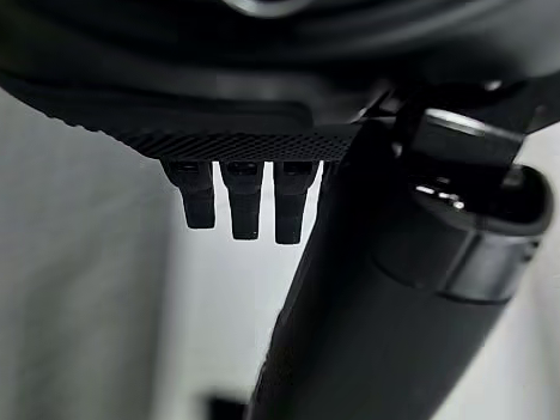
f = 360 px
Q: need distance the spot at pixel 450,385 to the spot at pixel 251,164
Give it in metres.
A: 0.079 metres
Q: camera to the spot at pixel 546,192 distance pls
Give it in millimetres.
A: 67 millimetres
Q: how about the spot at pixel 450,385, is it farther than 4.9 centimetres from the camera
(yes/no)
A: yes
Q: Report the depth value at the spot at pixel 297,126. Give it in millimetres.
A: 72 millimetres
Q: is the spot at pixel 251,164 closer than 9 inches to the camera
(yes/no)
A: yes
